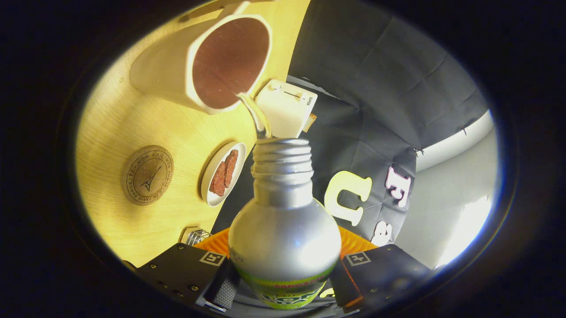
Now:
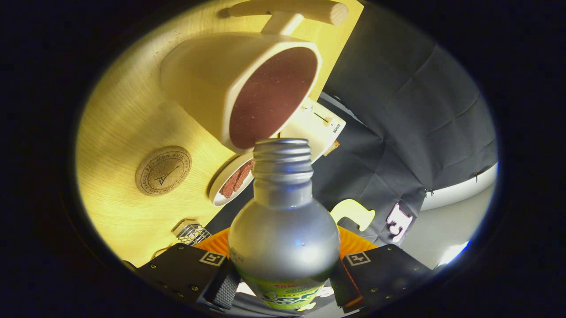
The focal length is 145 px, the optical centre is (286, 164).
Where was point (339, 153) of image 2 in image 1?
[320, 128]
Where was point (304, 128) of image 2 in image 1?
[278, 107]
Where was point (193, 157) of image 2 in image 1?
[173, 155]
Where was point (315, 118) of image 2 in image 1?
[286, 97]
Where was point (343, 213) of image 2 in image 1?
[340, 186]
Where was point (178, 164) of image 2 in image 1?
[159, 164]
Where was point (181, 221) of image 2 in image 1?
[183, 230]
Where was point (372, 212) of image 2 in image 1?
[368, 179]
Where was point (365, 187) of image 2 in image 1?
[354, 156]
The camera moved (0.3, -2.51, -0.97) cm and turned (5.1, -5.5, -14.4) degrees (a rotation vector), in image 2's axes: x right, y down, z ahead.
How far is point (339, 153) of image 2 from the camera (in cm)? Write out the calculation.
Same point in image 1: (320, 128)
Lens distortion: too large to triangulate
Depth by eye ≈ 78.2 cm
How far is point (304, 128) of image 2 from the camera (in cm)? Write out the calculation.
Same point in image 1: (278, 107)
Lens distortion: too large to triangulate
Depth by eye ≈ 34.8 cm
